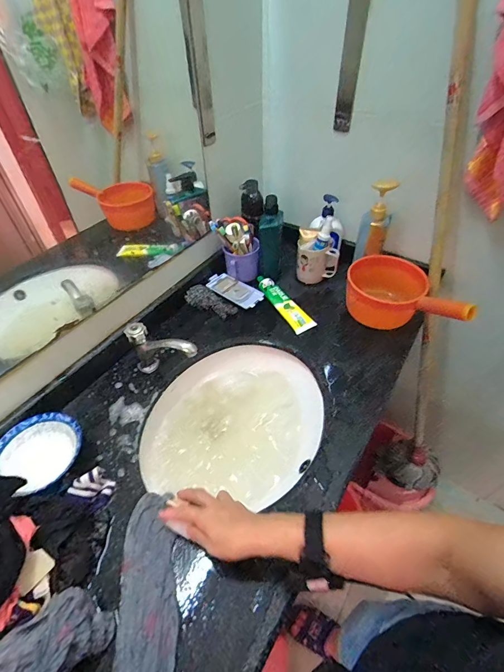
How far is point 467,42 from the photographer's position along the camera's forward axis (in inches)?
21.63

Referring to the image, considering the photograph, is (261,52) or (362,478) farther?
(362,478)

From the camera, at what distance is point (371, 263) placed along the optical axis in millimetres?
804

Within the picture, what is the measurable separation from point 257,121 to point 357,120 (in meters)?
0.258

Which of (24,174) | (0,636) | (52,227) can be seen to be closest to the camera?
(0,636)

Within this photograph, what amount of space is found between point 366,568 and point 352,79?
32.51 inches

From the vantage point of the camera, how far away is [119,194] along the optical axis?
1.075m

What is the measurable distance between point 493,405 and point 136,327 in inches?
38.34

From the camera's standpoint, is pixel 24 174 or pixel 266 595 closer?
pixel 266 595

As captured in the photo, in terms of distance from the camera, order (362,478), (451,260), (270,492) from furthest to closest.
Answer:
(362,478) > (451,260) > (270,492)

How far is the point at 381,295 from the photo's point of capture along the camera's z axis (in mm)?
849

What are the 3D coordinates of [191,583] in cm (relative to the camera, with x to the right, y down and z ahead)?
(-8.3, 33.9, 47.2)

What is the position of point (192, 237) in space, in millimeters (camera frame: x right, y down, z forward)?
(-157, -260, 904)

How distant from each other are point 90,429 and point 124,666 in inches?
13.41

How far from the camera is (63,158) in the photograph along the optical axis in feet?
4.727

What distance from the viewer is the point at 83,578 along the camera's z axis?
46.6 cm

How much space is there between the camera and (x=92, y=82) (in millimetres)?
1007

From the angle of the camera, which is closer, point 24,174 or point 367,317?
point 367,317

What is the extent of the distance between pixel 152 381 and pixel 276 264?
0.438 metres

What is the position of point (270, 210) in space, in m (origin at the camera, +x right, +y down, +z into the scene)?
(0.043, -0.298, 0.817)

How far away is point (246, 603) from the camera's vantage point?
457 mm

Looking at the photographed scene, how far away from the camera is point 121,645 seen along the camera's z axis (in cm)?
42.6

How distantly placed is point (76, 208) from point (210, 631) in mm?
1721
